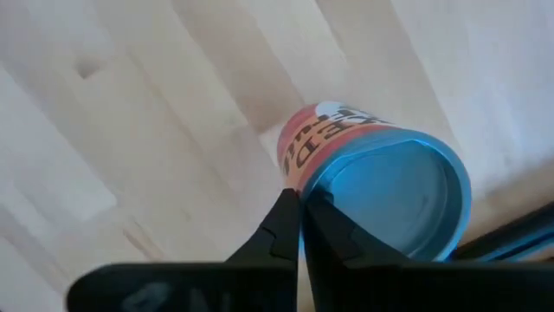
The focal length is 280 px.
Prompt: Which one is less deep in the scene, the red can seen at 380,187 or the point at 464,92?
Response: The red can seen at 380,187.

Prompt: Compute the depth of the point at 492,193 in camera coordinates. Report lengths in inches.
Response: I'd say 9.3 in.

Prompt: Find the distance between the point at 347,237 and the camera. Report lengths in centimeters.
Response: Its depth is about 6.6 cm.

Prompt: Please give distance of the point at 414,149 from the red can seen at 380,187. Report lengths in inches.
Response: Best guess: 0.8 in.

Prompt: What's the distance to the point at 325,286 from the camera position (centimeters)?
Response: Looks like 7.8 cm.

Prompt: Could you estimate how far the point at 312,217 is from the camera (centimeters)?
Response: It's 8.0 cm away.

